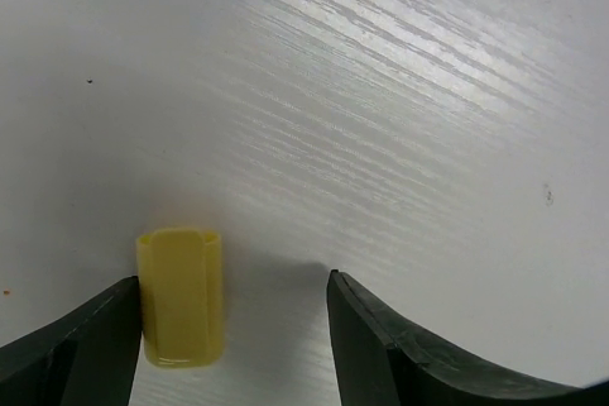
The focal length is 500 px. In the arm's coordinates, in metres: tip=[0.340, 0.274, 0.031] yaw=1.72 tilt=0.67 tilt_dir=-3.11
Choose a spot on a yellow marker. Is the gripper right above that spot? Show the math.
Yellow marker: pixel (178, 258)
Where the gripper would land: (234, 281)
Gap right in the picture ≈ -0.017 m
Gap up in the picture ≈ 0.011 m
Picture right, in the arm's axes = (cos(yaw), sin(yaw)) = (cos(1.72), sin(1.72)) = (-0.149, 0.989)
Picture up, in the arm's axes = (-sin(yaw), cos(yaw)) = (-0.989, -0.149)
Move = gap right · picture right + gap up · picture up = -0.017 · (-0.149, 0.989) + 0.011 · (-0.989, -0.149) = (-0.008, -0.018) m
Target = tip + move = (0.340, 0.274) + (-0.008, -0.018) = (0.332, 0.256) m
Length of the move = √((-0.008)² + (-0.018)²) = 0.01970 m
Lined up (within 0.02 m)? 0.01970 < 0.02, so yes
